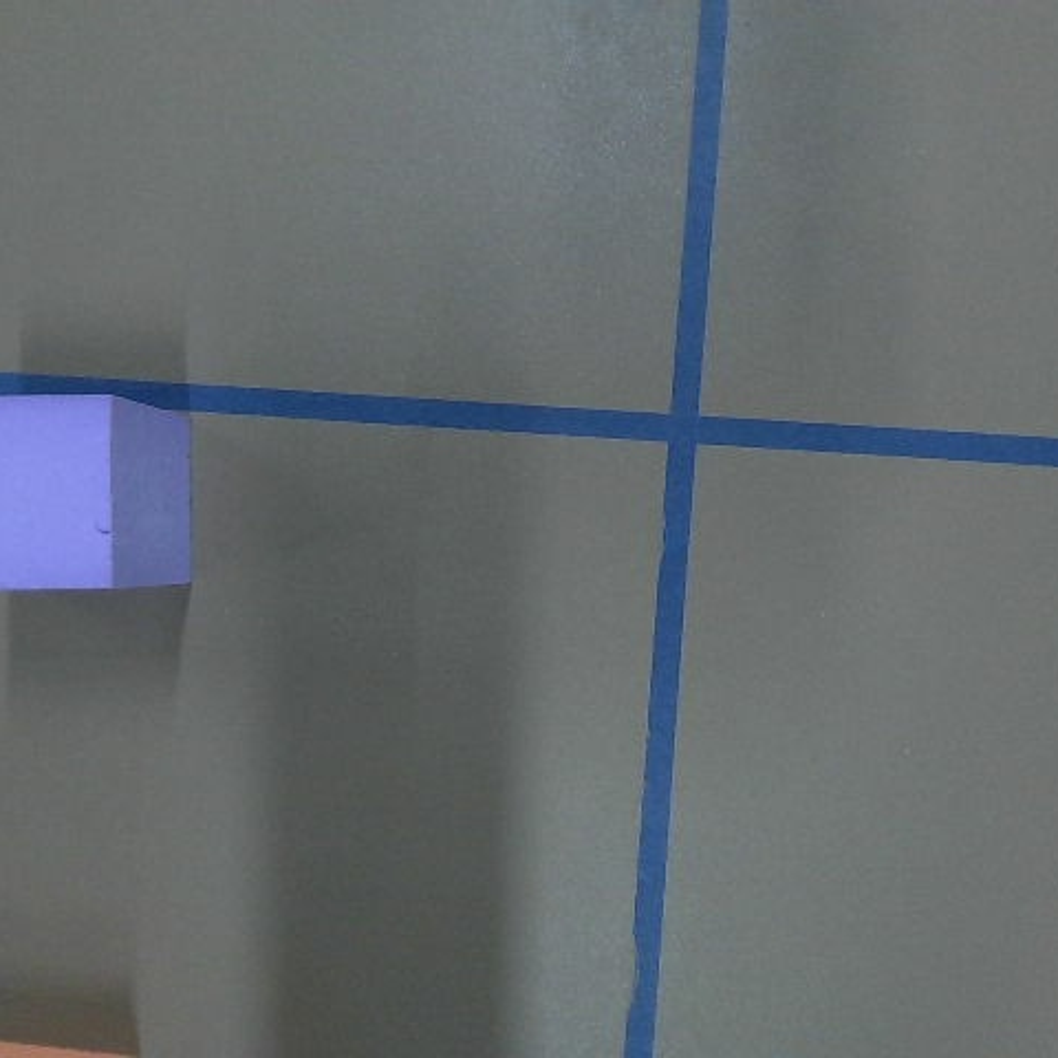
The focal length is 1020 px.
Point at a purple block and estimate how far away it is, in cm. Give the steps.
Position in the image: (56, 492)
Edges: (55, 395), (55, 589)
Span in pixels = 589 - 395 = 194 px
True span ≈ 6.0 cm
Depth = focal length · true span / span in pixels = 1020 · 6.0 / 194 = 31.5 cm
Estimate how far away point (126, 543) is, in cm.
32.5
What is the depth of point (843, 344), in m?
0.368
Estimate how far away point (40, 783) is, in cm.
37.4
